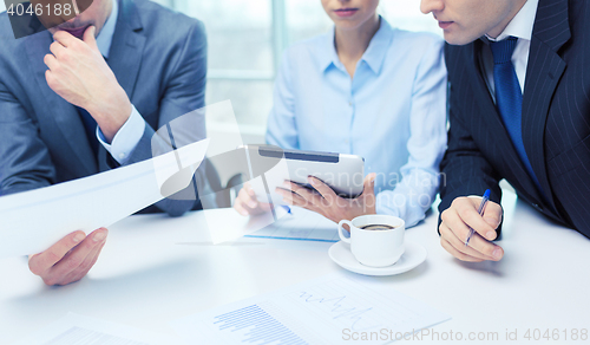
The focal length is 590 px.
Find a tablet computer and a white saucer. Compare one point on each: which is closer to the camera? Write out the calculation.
Tablet computer: at (301, 169), depth ≈ 104.2 cm
White saucer: at (395, 268), depth ≈ 92.3 cm
Comparison: 92.3 < 104.2
Closer: white saucer
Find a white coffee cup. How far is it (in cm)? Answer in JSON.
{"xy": [375, 239], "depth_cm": 92.4}
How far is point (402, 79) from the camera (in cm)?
148.4
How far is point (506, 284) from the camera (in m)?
0.901
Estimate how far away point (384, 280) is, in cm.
92.6
